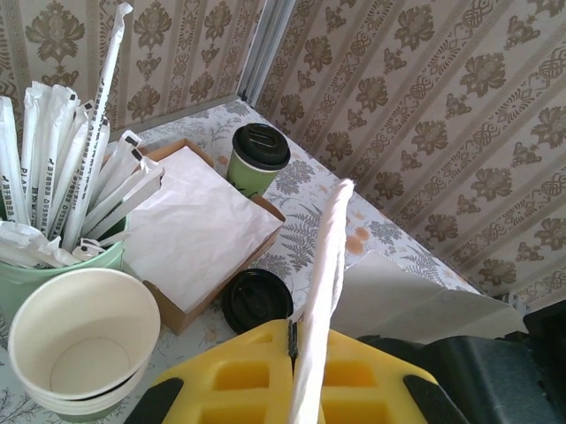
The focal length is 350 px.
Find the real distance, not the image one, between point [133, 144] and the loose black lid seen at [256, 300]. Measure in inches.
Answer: 10.0
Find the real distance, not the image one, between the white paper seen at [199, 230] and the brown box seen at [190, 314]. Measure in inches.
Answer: 4.7
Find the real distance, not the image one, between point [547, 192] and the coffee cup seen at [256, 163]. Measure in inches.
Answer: 19.8
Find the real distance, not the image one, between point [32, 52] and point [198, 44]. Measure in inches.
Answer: 10.9
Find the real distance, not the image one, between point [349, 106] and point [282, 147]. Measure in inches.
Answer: 11.1
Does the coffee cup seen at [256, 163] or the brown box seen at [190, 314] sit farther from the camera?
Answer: coffee cup
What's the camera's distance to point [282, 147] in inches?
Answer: 20.0
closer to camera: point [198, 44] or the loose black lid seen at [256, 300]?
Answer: loose black lid seen at [256, 300]
